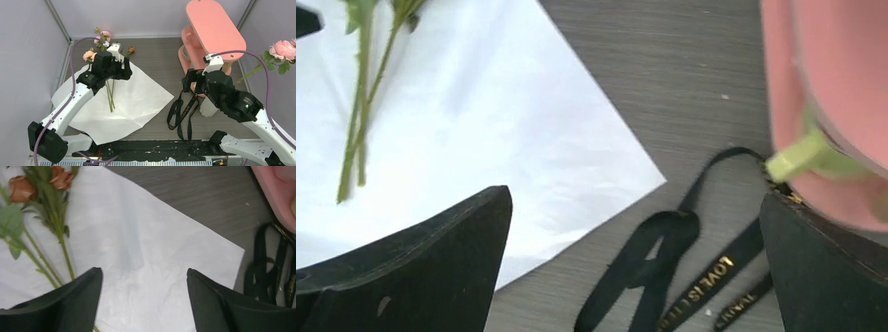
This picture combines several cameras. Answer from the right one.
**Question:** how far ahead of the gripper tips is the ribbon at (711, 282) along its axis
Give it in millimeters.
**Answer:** 89mm forward.

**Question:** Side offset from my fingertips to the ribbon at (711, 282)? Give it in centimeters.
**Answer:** It's 6.7cm to the right.

